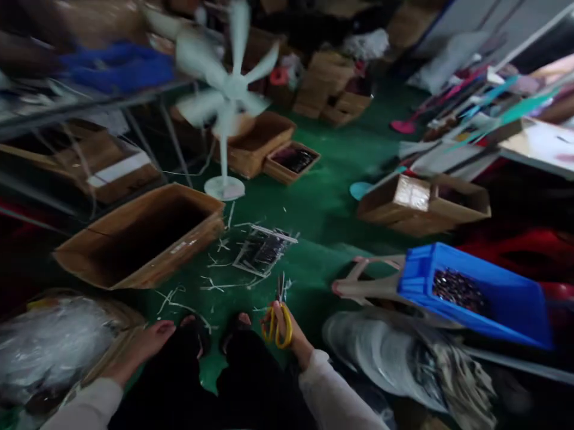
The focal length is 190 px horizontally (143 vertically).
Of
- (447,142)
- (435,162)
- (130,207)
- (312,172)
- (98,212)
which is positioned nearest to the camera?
(130,207)

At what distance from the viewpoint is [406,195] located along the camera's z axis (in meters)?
1.343

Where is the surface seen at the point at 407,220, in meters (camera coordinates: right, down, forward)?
(0.881, 0.053, 1.592)

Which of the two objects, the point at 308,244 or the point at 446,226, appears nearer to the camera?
the point at 308,244

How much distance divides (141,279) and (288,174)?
51.79 inches

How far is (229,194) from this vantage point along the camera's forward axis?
4.459 feet

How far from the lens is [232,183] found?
139.9cm

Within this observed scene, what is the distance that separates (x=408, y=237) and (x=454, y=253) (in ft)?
2.840

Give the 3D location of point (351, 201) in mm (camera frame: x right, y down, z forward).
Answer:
(557, -154, 1798)

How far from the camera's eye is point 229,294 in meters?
1.073

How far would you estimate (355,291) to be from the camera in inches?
46.75

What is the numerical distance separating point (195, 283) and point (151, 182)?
3.089 feet

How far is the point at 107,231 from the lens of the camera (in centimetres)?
69.6

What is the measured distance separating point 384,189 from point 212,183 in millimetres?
1263

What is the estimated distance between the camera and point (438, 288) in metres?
0.927

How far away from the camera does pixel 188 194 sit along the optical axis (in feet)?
2.859

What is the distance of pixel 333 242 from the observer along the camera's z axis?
1.551 meters

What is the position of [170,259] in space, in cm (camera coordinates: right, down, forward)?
(-54.0, 27.5, 79.0)

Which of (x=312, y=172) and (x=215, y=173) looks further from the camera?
(x=312, y=172)

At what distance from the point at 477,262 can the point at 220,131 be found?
4.646ft

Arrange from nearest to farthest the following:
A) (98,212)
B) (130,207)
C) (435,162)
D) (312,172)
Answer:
(130,207)
(98,212)
(435,162)
(312,172)

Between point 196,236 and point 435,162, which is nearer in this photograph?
point 196,236

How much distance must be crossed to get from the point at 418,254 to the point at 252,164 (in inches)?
45.34
